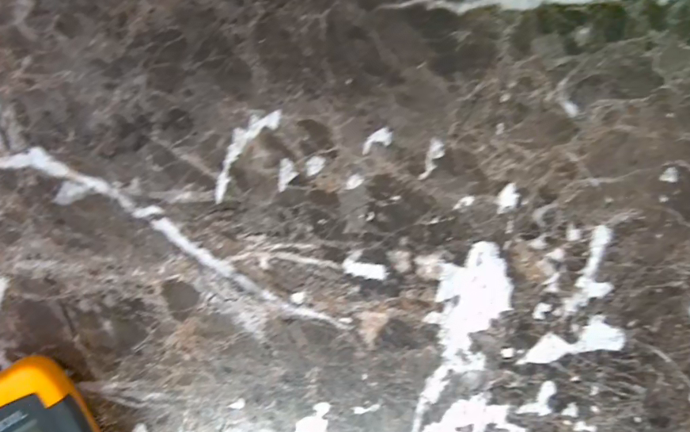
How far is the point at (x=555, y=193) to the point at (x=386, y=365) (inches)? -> 4.0 in
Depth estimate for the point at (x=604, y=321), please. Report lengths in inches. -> 9.9 in
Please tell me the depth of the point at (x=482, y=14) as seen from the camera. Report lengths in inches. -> 9.3 in
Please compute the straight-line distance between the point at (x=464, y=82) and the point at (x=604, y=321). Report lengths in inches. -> 4.7 in
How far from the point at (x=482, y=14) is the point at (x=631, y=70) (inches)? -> 2.7 in
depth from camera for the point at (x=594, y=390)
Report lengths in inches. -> 9.9 in
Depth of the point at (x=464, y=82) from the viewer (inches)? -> 9.3 in
